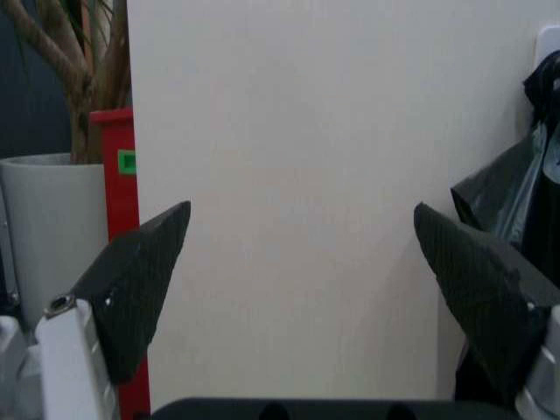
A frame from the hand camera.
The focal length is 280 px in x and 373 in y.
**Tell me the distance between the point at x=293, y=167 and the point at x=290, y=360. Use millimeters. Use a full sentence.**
A string stretched from the point at x=293, y=167 to the point at x=290, y=360 would measure 239 millimetres.

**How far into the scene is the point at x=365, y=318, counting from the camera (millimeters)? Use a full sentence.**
The camera is separated from the point at x=365, y=318 by 442 millimetres.

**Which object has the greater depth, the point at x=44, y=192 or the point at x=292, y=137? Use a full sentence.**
Of the point at x=44, y=192 and the point at x=292, y=137, the more remote from the camera is the point at x=44, y=192.

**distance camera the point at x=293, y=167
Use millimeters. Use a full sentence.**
In this image, the depth of the point at x=293, y=167 is roughly 423 millimetres.

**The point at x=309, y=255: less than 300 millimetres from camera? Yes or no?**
No

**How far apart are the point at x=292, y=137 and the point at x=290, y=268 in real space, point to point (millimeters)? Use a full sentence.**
The segment joining the point at x=292, y=137 and the point at x=290, y=268 has a length of 151 millimetres.

